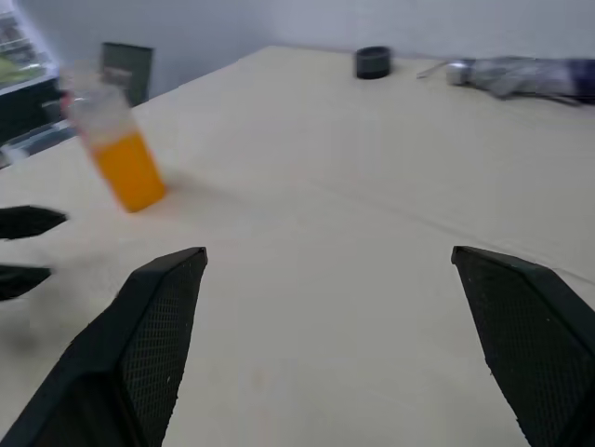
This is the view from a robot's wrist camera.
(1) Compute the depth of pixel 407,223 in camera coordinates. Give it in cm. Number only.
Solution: 34.0
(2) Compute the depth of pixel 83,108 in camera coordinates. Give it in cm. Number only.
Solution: 35.4
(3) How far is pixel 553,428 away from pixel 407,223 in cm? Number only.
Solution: 28.5
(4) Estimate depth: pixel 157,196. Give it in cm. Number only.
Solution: 44.3
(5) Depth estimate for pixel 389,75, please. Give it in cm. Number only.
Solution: 62.6
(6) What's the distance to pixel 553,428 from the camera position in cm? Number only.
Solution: 6.4
